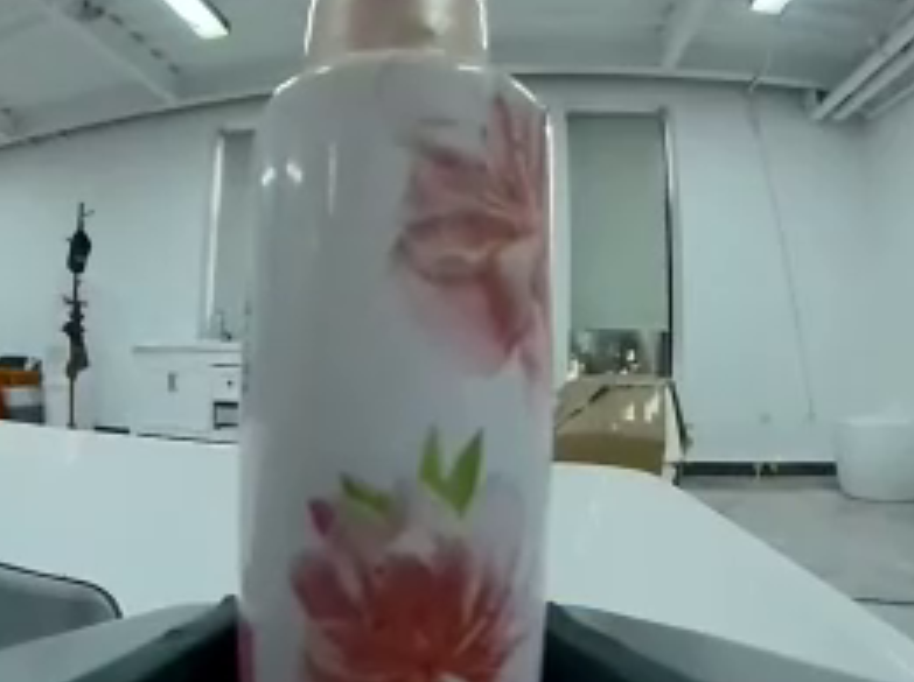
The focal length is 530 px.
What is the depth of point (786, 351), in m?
3.073
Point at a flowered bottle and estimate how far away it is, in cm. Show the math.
Location: (386, 494)
Opposite edges: (244, 508), (545, 521)
Span in the image = √((545 − 244)² + (521 − 508)²) = 301 px
True span ≈ 5.0 cm
Distance = focal length × true span / span in the image = 530 × 5.0 / 301 = 8.8 cm
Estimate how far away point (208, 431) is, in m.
3.378
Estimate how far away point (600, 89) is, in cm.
348.3
